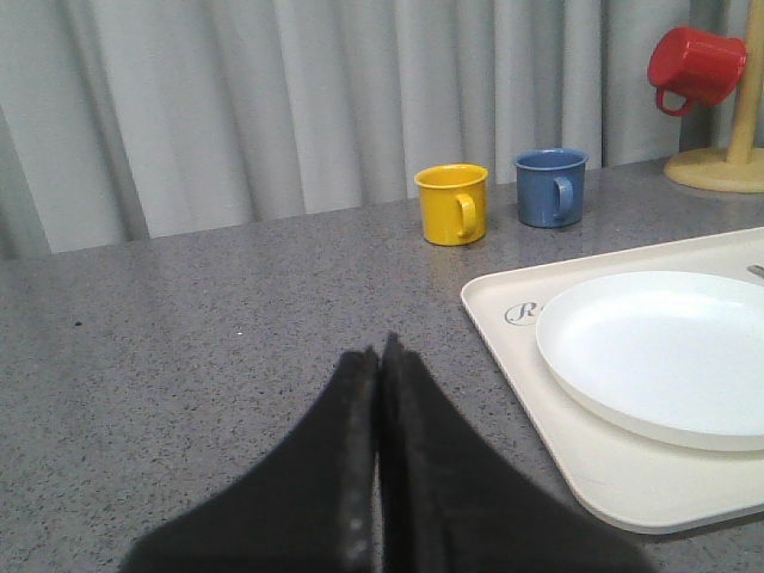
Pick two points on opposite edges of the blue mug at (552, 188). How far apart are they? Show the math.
Real size ≈ 6.8 cm
Edges: (517, 188), (583, 188)
Size in pixels = 583 - 517 = 66 px
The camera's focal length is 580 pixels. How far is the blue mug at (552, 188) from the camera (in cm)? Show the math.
Depth = focal length × real size / size in pixels = 580 × 6.8 / 66 = 59.8 cm
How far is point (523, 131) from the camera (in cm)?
77.5
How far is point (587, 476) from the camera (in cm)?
31.6
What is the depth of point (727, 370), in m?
0.38
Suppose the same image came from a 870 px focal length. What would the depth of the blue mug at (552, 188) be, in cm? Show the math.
Depth = focal length × real size / size in pixels = 870 × 6.8 / 66 = 89.6 cm
